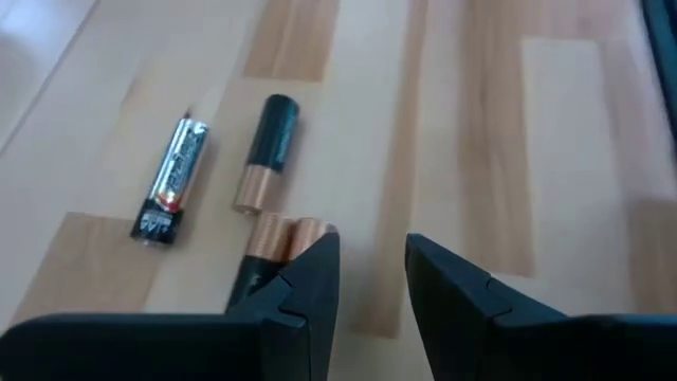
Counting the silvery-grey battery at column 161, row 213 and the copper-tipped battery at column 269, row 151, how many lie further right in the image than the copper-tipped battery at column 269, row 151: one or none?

none

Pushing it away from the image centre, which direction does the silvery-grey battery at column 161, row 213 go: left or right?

left

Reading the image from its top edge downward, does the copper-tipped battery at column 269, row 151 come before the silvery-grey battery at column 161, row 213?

yes

